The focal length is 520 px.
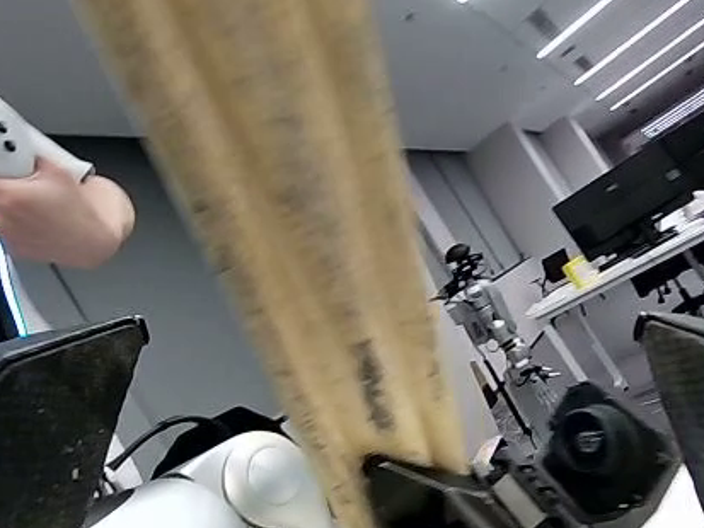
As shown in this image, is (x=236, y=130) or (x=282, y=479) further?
(x=282, y=479)

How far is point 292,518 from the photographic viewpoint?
0.28 metres

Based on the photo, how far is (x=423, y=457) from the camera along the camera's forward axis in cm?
16.6

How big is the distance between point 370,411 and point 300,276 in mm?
49

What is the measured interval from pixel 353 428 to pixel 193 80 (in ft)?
0.35

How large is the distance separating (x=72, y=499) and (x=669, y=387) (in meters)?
0.10

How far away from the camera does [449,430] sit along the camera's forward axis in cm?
16.7

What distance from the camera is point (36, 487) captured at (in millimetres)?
76

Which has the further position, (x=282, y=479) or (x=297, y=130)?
(x=282, y=479)

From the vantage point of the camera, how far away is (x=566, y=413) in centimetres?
22.2

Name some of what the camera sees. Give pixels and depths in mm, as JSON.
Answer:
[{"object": "leg", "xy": [263, 179], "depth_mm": 133}]

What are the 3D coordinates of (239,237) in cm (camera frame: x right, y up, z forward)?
(-2.9, 0.7, 13.6)

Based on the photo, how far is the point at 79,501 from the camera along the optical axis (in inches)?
3.23

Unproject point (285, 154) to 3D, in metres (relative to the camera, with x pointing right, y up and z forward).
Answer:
(-0.016, 0.027, 0.131)

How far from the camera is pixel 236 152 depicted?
12.9 centimetres

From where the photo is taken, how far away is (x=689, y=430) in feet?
0.25
